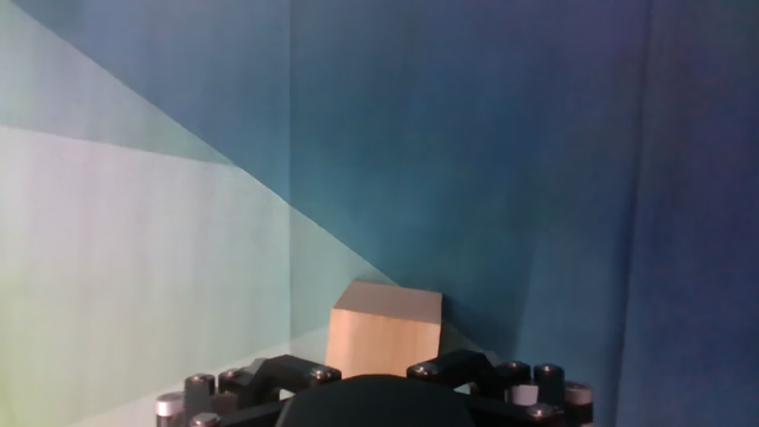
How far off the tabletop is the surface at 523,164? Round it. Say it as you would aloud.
Zero centimetres
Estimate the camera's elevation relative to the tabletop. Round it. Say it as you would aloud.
Thirty-two centimetres
